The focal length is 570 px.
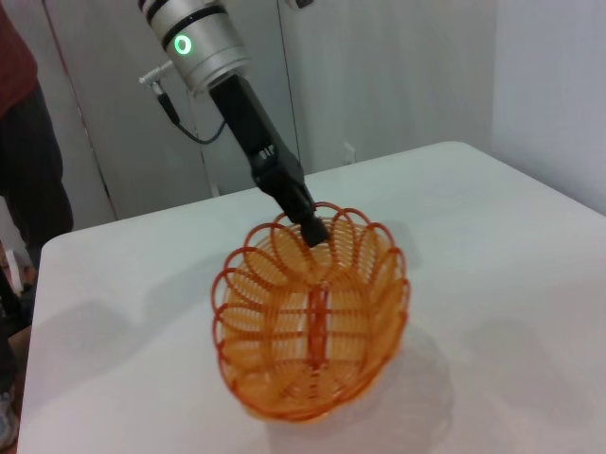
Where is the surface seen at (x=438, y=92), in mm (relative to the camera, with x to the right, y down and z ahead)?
(224, -236, 997)

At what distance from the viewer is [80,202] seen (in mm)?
1970

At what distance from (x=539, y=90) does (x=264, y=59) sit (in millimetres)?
1331

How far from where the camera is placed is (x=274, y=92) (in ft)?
6.55

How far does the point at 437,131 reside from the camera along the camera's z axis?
1034 mm

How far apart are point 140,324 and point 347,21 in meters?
1.00

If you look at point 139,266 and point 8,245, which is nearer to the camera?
point 139,266

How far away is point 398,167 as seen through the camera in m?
0.81

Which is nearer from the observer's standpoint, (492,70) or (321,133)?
(492,70)

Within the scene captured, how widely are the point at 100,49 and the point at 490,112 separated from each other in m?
1.29

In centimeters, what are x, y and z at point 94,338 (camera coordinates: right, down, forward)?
(-19.9, 10.2, 53.5)

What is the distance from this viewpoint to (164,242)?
0.68m

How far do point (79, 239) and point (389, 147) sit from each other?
75.6 centimetres

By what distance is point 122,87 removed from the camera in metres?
1.79

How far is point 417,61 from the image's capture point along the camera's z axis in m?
1.05

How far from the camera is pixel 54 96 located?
1.76 m

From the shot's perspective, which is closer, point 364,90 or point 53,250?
point 53,250

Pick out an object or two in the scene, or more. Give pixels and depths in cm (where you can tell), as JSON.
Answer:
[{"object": "worktop", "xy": [492, 285], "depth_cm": 55.3}, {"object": "basket", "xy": [312, 323]}]
